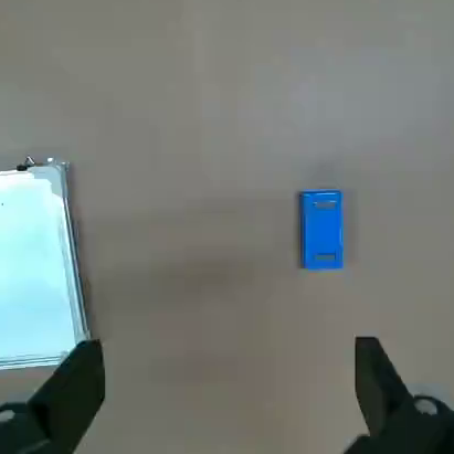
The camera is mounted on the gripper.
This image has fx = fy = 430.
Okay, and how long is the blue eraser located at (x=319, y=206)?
Estimated 10.9 cm.
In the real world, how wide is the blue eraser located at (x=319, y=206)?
I'd estimate 5.4 cm.
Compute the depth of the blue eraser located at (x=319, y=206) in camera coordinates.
Looks like 58.1 cm.
